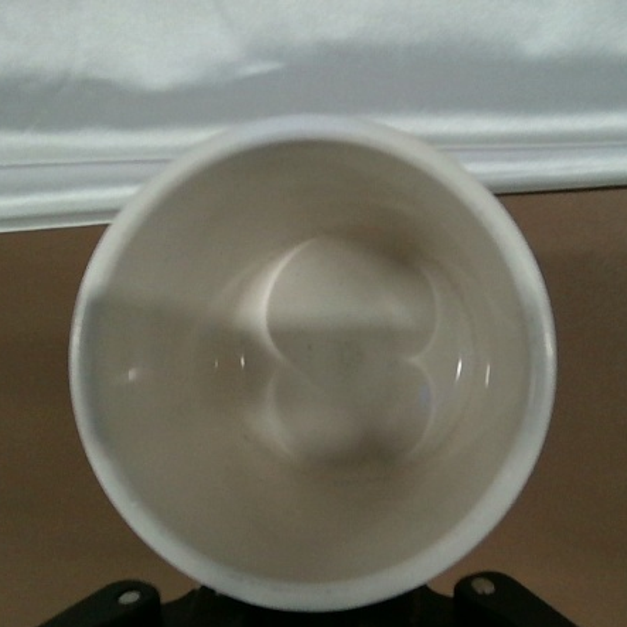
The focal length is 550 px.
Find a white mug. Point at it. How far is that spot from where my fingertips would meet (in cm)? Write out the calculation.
Where the fingertips would meet: at (313, 541), depth: about 16.4 cm
White mug: at (313, 338), depth: about 17.7 cm
Forward = object depth - fingertip depth = 17.7 - 16.4 = 1.3 cm
Right of the fingertips: about -0.1 cm
Down from the fingertips: about -6.1 cm
Straight-line distance = sqrt(forward^2 + right^2 + down^2) = sqrt(1.3^2 + (-0.1)^2 + (-6.1)^2) = 6.2 cm
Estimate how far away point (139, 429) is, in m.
0.119
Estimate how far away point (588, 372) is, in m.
0.229
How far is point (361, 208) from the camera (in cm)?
13.9
